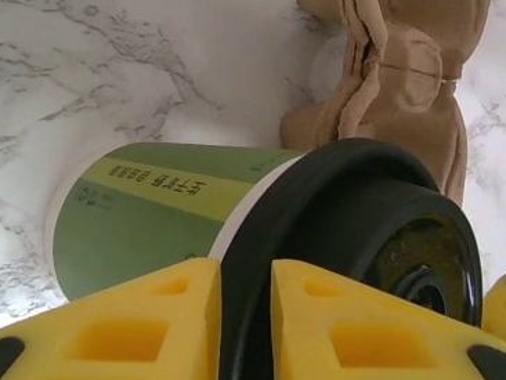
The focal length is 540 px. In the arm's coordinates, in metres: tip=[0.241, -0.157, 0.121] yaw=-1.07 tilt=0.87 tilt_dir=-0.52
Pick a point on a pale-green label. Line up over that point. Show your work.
Pale-green label: pixel (166, 188)
Spot straight below the gripper: (243, 284)
Error right in the picture: about 0.019 m (measured parallel to the ground, though from here the point appears left of the landing spot)
Error up in the picture: about 0.006 m
Picture right, in the arm's axes = (cos(yaw), sin(yaw)) = (cos(-1.07), sin(-1.07)) = (0.480, -0.877)
Picture up, in the arm's axes = (-sin(yaw), cos(yaw)) = (0.877, 0.480)
Move = error right * picture right + error up * picture up = 0.019 * (0.480, -0.877) + 0.006 * (0.877, 0.480) = (0.014, -0.014) m
Goal = tip + move = (0.241, -0.157) + (0.014, -0.014) = (0.255, -0.171) m
Length of the move = sqrt(0.014^2 + (-0.014)^2) = 0.01980 m
Lined up already (within 0.02 m)? 0.01980 < 0.02, so yes
